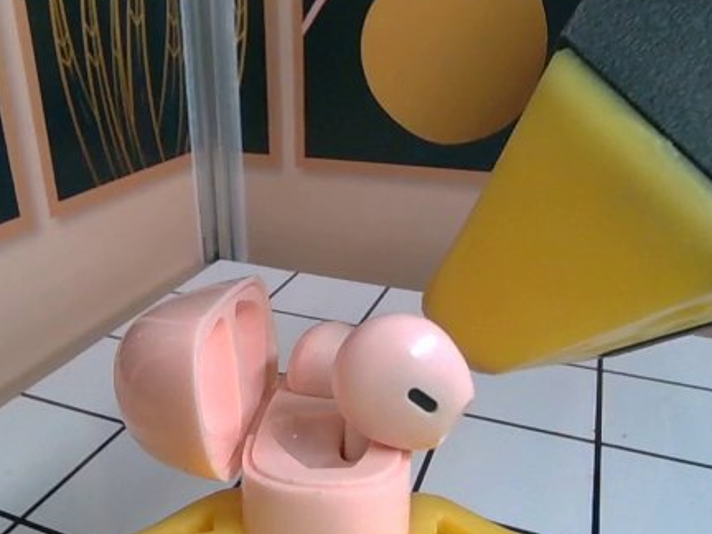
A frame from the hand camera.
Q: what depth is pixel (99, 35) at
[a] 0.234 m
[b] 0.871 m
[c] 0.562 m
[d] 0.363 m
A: [c]
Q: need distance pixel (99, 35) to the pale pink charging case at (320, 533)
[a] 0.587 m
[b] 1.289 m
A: [a]
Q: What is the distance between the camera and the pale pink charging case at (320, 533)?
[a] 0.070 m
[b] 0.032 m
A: [a]
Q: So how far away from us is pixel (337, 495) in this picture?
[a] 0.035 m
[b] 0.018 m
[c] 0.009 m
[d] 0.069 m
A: [d]
